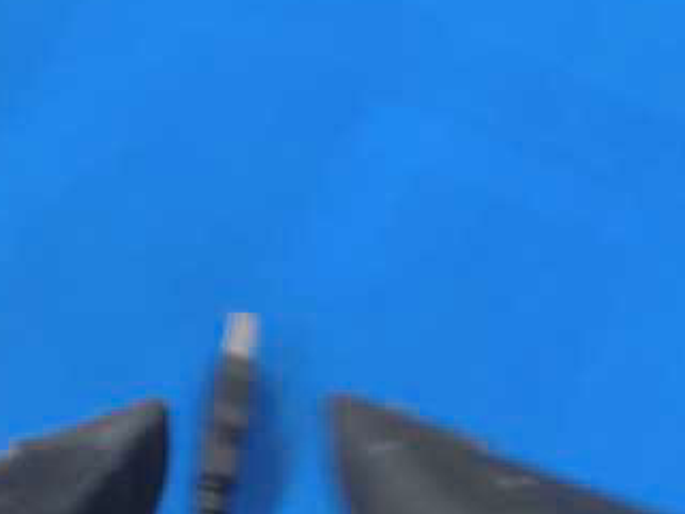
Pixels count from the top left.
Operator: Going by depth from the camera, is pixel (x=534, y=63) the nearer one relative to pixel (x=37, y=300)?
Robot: No
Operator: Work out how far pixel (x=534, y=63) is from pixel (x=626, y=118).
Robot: 2.9 cm
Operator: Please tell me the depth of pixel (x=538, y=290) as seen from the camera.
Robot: 31.6 cm
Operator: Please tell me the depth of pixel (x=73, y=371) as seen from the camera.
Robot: 28.3 cm
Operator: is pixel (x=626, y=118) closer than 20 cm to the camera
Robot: No
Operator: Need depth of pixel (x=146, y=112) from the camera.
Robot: 33.9 cm
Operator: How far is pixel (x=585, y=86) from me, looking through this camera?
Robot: 36.8 cm
